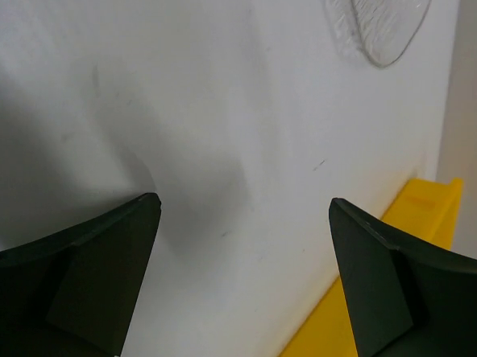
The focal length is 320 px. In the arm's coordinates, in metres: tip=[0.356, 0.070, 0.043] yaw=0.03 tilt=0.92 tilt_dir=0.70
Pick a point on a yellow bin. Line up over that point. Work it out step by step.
Yellow bin: pixel (424, 210)
Going straight down, the gripper lands at: (200, 182)
Error right in the picture ≈ 0.299 m
Error up in the picture ≈ -0.117 m
Picture right, in the arm's axes = (cos(yaw), sin(yaw)) = (cos(0.03), sin(0.03)) = (1.000, 0.030)
Picture up, in the arm's axes = (-sin(yaw), cos(yaw)) = (-0.030, 1.000)
Move = error right × picture right + error up × picture up = 0.299 × (1.000, 0.030) + (-0.117) × (-0.030, 1.000) = (0.303, -0.108) m
New position = tip + move = (0.356, 0.070) + (0.303, -0.108) = (0.659, -0.038) m
Length of the move = √(0.303² + (-0.108)²) = 0.322 m
Lined up before the move (within 0.02 m)? 0.322 ≥ 0.02, so no
